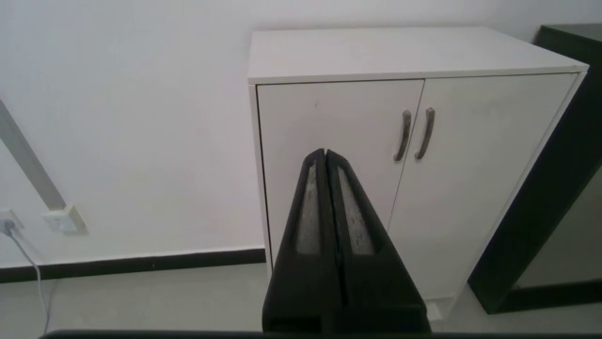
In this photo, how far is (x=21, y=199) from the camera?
0.81 meters

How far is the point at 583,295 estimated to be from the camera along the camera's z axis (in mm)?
937

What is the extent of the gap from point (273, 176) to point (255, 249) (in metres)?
0.57

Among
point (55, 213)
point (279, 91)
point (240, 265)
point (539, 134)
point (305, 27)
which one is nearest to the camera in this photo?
point (279, 91)

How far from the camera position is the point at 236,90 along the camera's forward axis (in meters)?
0.69

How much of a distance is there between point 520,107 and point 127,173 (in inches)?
33.42

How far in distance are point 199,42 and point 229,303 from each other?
0.73m

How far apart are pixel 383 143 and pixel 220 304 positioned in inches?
28.79

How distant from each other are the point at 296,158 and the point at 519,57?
1.231 ft

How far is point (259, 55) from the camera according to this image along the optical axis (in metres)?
0.47

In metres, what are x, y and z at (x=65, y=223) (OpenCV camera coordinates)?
(-0.637, 0.134, 0.836)

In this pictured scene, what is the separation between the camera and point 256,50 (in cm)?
49.6

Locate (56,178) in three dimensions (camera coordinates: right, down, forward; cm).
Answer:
(-61.2, 1.1, 77.5)

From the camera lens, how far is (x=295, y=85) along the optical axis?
1.344 ft

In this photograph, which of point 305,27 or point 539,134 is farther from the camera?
point 305,27

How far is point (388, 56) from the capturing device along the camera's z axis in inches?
18.41

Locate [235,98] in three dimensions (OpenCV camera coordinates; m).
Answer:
(-0.146, -0.171, 0.698)

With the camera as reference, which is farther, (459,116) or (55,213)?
(55,213)

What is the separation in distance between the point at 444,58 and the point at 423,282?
53.2 cm

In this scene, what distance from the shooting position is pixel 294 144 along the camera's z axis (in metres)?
0.47

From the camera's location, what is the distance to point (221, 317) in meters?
0.91

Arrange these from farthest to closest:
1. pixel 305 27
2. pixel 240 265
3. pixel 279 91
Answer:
pixel 240 265 → pixel 305 27 → pixel 279 91
